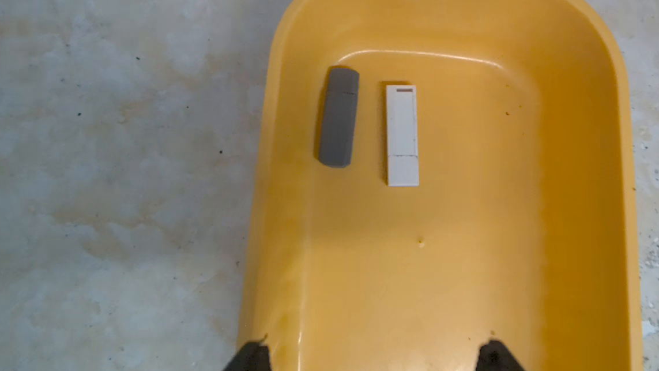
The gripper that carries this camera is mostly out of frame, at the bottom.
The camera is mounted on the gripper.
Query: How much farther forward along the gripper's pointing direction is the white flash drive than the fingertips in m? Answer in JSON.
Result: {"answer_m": 0.133}
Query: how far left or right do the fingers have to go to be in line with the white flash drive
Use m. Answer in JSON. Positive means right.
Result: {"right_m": 0.012}
